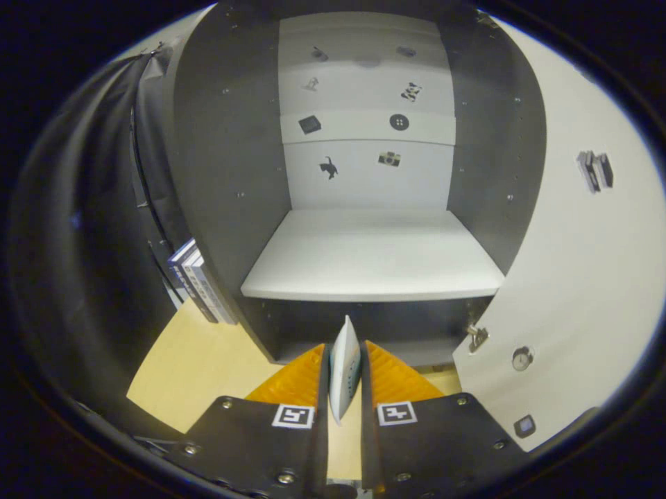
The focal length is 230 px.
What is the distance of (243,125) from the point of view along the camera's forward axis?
0.253 m

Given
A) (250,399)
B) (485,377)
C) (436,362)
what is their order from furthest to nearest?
(436,362)
(485,377)
(250,399)

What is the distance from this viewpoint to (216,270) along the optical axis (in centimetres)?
22.3

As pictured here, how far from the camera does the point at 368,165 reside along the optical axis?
429 mm

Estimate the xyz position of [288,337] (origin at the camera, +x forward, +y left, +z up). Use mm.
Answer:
(405, 89, -195)

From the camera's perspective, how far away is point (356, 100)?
35.5 cm

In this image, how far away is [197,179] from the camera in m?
0.186

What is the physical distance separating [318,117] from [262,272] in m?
0.354

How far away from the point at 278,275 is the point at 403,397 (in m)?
0.233

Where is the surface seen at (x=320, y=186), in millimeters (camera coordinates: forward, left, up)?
(464, 27, 152)

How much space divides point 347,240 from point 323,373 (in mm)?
267

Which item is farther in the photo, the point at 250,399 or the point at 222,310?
the point at 222,310

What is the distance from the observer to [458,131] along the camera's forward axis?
0.341 meters

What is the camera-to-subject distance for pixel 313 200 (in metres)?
0.483

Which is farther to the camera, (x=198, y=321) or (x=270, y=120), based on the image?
(x=198, y=321)

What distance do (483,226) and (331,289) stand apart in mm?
256

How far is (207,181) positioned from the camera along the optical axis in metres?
0.203

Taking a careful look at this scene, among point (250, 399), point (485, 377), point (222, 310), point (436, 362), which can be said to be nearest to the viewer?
point (250, 399)

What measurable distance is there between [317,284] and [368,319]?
23.4 centimetres

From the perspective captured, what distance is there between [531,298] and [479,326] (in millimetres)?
121

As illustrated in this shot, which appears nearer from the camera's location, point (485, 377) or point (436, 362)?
point (485, 377)

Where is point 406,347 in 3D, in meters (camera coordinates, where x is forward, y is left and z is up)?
(0.366, -0.133, -0.206)

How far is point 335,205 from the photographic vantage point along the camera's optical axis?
484 millimetres
